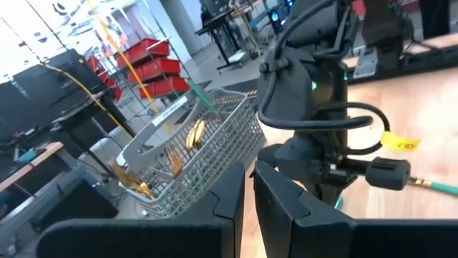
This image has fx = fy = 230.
**Question:** For pointing straight at the slim teal handle @ (444, 188), is the needed shift up or down in the camera frame? Reply in plain English.
**Answer:** It's down.

**Question:** Give me the side offset to the slim teal handle @ (444, 188), measured from the fingertips. Give it in millimetres. No need to be exact. Reply in plain English.
**Answer:** About 273mm right.

**Question:** Along the direction of approach, how far does the slim teal handle @ (444, 188) lie ahead of the tips? Give it in millimetres. No need to be exact. Reply in plain English.
**Answer:** About 164mm along the axis.

